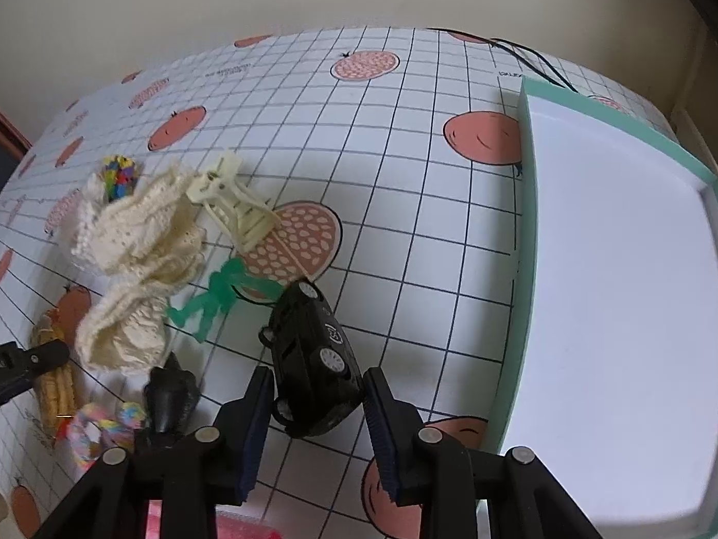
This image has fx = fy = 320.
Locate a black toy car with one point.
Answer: (312, 357)
